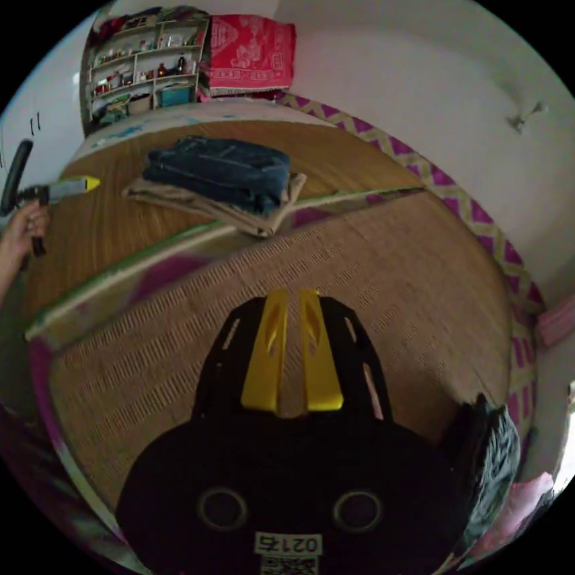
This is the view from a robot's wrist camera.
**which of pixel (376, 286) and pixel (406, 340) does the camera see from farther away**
pixel (376, 286)

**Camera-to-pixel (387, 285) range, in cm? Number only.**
41.7

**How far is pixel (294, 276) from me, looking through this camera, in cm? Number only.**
36.7

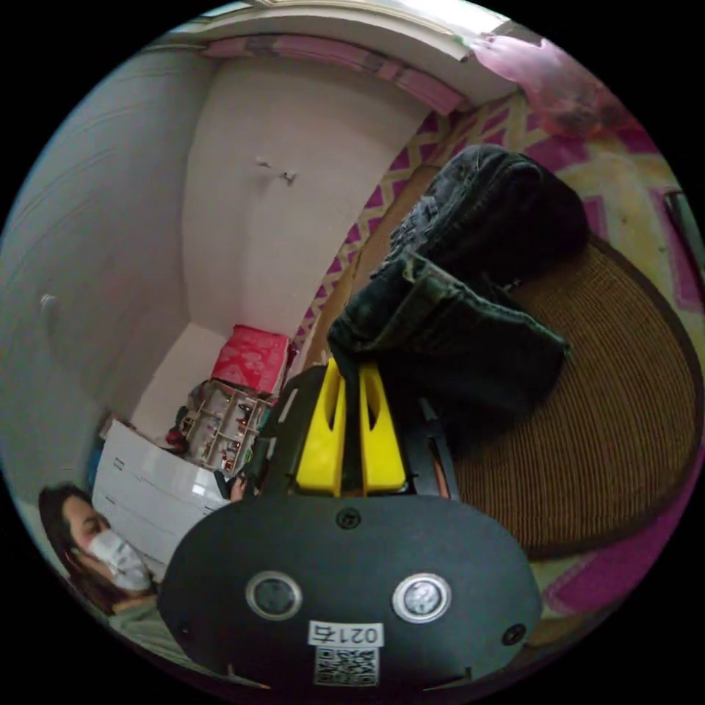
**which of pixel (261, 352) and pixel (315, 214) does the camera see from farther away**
pixel (261, 352)

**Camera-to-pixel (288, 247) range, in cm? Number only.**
193.7

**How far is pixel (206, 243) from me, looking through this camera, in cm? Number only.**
192.4

